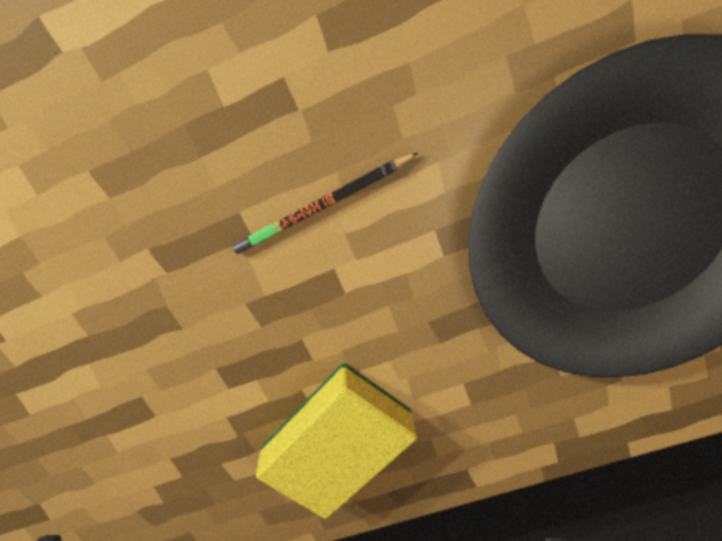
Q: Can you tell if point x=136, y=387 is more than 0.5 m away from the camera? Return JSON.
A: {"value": false}
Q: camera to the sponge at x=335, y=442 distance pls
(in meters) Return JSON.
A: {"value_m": 0.369}
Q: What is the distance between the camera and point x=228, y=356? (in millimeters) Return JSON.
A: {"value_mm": 377}
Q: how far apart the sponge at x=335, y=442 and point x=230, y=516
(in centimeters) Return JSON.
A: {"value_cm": 15.6}
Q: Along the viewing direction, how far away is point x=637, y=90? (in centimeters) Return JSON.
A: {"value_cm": 31.0}
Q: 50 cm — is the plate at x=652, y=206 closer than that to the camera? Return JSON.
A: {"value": true}
